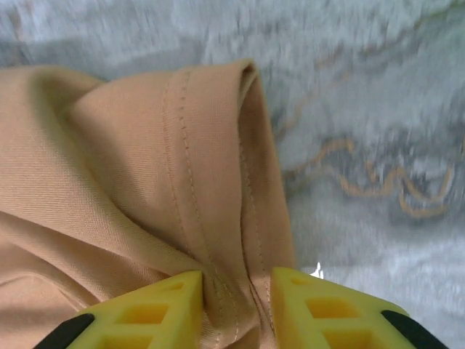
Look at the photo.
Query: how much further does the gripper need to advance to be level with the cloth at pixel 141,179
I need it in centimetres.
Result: 0.7 centimetres
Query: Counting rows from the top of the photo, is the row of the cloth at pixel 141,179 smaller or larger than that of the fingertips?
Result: smaller
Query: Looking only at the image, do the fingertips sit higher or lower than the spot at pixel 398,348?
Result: higher
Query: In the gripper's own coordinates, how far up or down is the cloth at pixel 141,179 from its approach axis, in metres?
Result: up: 0.034 metres
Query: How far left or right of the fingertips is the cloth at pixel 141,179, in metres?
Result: left: 0.029 metres
